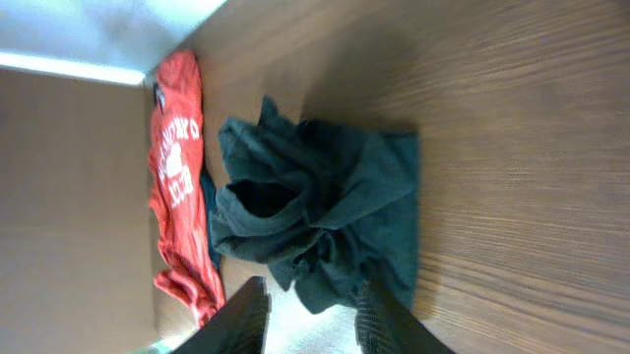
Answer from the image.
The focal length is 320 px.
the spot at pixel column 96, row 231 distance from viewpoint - 914 mm
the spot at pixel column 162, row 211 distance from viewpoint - 834 mm
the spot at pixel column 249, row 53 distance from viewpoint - 510 mm
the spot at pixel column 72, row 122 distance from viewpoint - 875 mm
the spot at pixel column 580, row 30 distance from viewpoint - 205 mm
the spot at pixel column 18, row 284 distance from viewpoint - 808 mm
